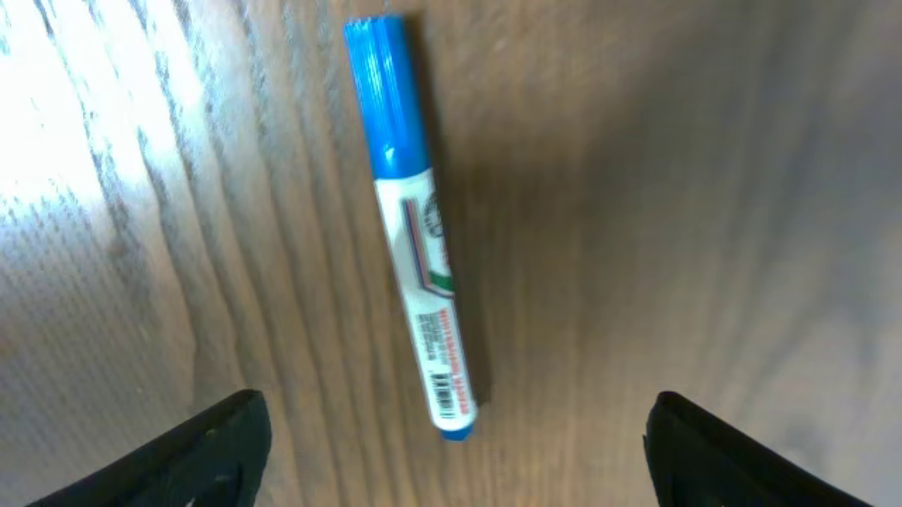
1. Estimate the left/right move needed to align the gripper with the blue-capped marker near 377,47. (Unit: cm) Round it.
Left by 2 centimetres
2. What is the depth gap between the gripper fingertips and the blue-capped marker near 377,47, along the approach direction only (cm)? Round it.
5 centimetres
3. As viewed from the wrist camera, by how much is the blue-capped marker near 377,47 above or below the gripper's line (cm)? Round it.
Up by 7 centimetres
